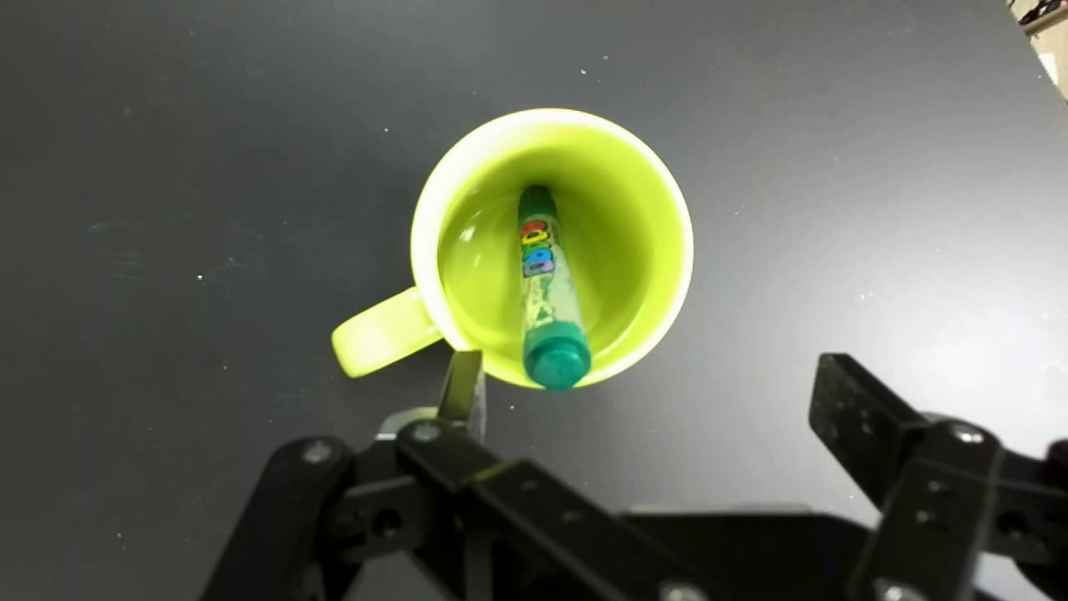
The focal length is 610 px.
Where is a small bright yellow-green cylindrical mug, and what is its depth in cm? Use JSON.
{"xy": [561, 148], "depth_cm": 20.6}
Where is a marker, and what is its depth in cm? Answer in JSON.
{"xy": [554, 332], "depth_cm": 16.8}
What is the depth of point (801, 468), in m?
0.293
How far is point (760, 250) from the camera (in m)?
0.295
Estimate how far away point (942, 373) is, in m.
0.305
